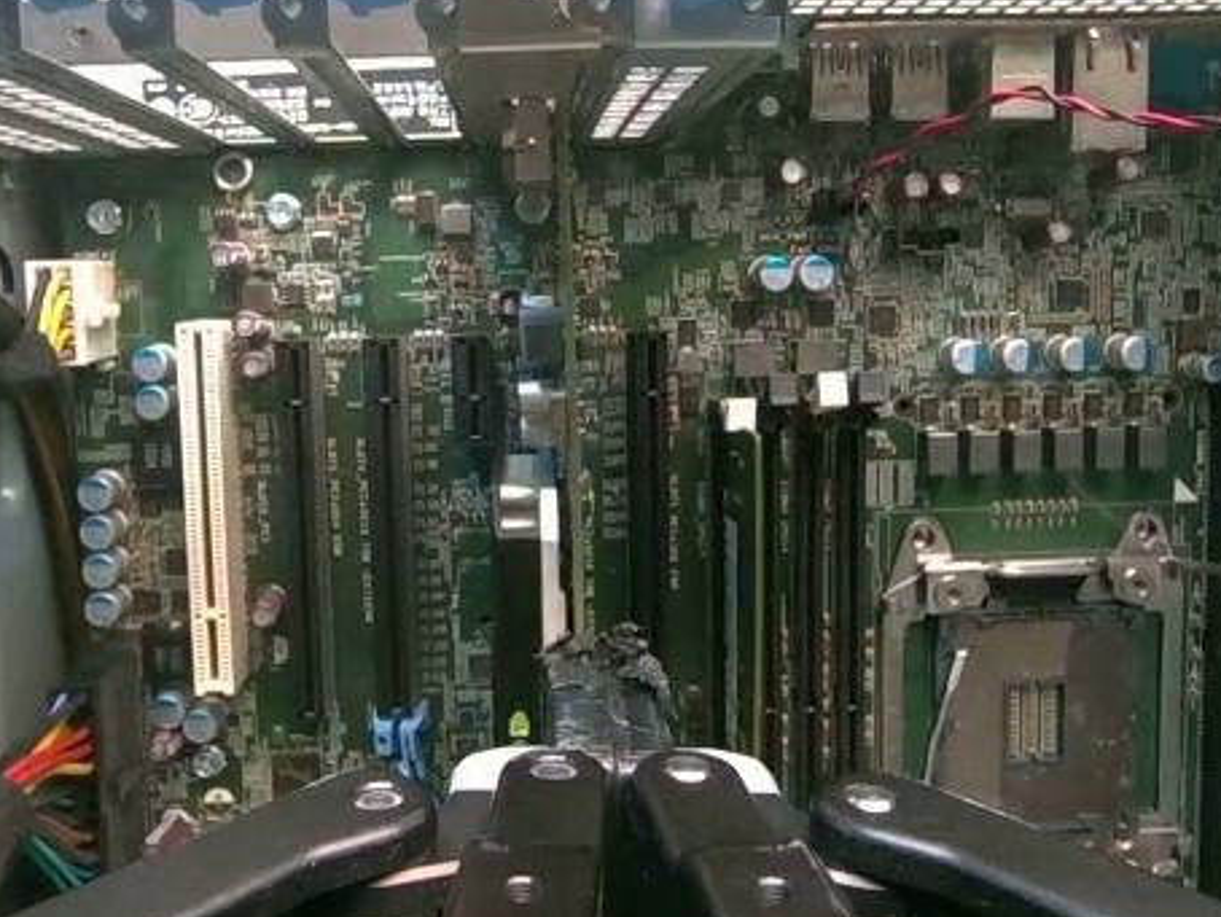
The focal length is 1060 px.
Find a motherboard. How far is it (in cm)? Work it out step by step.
Pixel: (434, 418)
Opposite edges: (82, 466), (1211, 466)
Apparent size = 1211 − 82 = 1129 px
Physical size ≈ 27.5 cm
Distance = focal length × physical size / apparent size = 1060 × 27.5 / 1129 = 25.8 cm
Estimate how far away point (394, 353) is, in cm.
24.7
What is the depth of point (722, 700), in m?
0.257
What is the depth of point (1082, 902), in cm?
8.4
